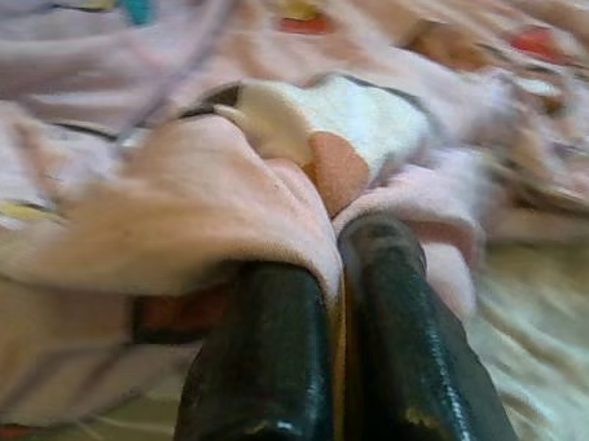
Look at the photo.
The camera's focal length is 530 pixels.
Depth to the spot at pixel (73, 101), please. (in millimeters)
approx. 356 millimeters
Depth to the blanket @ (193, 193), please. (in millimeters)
approx. 80 millimeters
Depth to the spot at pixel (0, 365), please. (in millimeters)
approx. 278 millimeters
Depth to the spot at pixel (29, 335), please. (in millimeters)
approx. 283 millimeters
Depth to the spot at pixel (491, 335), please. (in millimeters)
approx. 367 millimeters
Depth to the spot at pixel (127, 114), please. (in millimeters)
approx. 384 millimeters
